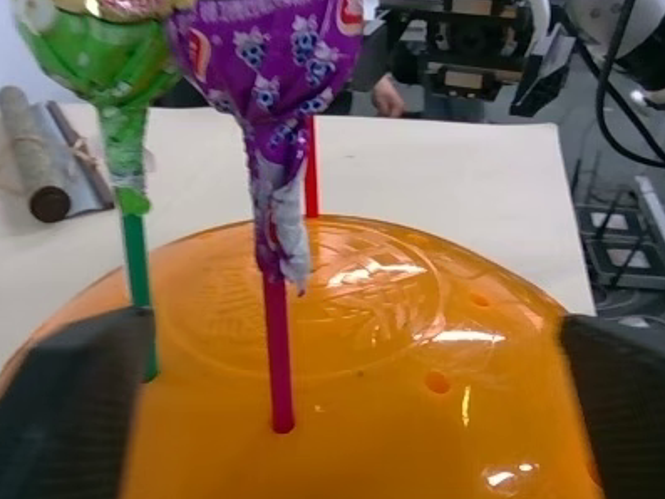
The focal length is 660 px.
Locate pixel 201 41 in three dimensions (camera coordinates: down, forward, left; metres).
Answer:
(-0.034, 0.109, 0.021)

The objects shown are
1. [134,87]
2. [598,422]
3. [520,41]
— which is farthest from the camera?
[520,41]

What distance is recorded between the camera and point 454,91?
36.4 cm

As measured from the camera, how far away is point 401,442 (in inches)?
4.96

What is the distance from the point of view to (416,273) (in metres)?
0.172

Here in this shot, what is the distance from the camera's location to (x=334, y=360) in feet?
0.458

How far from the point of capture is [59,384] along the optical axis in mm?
71

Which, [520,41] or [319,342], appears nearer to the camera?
[319,342]

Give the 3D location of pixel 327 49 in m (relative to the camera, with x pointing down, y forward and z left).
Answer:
(-0.033, 0.112, 0.001)

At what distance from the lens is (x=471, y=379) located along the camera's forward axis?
140 millimetres

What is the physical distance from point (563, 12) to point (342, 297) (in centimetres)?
31.0

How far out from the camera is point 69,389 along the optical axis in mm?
70

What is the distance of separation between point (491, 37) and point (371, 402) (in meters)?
0.255

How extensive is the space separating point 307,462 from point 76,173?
0.614m

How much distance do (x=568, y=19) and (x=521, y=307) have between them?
290 mm

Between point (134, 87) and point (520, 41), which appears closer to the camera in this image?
point (134, 87)

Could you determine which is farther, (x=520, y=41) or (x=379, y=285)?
(x=520, y=41)

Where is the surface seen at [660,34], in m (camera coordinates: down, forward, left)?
(-0.126, 0.403, -0.191)

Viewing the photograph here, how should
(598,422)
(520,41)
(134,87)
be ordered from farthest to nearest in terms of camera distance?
(520,41)
(134,87)
(598,422)

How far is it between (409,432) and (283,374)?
0.088 feet

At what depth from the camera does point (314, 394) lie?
0.432ft

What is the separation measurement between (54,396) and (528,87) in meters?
0.333

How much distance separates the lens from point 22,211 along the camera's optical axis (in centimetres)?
64.2
